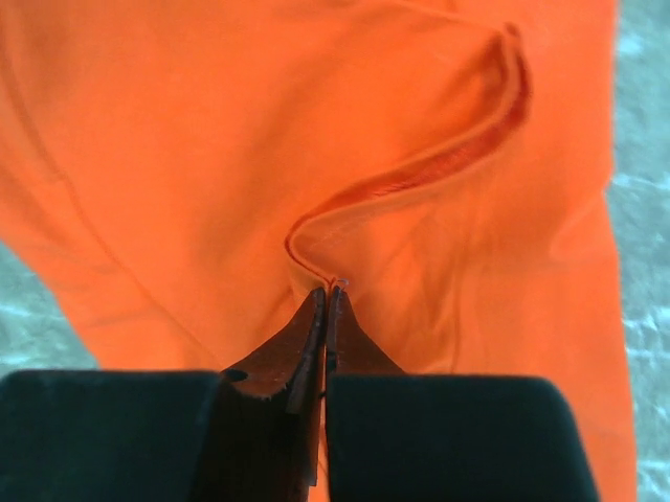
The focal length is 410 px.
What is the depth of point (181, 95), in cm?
13.5
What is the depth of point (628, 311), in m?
0.202
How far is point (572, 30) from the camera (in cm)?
14.7
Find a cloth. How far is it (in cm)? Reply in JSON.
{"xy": [213, 159], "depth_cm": 14.0}
